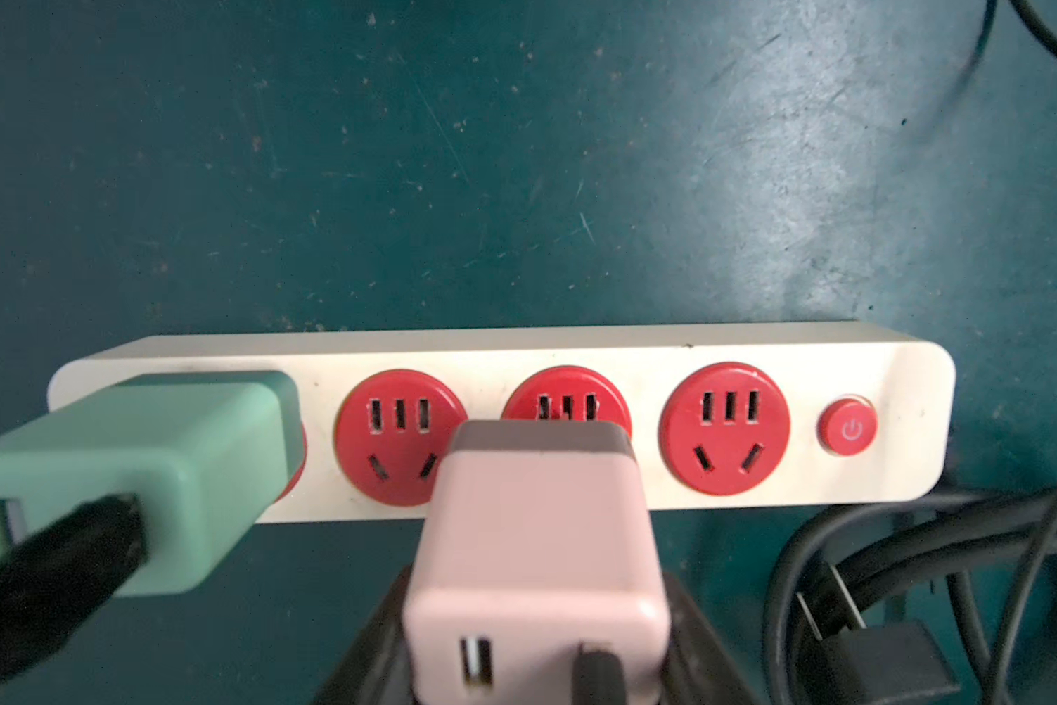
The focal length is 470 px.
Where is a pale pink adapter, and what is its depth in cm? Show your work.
Location: (538, 574)
Edges: (413, 569), (660, 569)
Apparent size = 660 - 413 = 247 px
Actual size: about 3.8 cm
Depth = focal length * actual size / apparent size = 470 * 3.8 / 247 = 7.2 cm
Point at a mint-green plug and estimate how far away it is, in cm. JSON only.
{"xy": [195, 442], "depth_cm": 8.4}
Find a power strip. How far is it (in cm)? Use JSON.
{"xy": [842, 369], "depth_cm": 13.3}
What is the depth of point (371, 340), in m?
0.14
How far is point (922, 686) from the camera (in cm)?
13.0
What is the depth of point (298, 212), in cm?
14.5
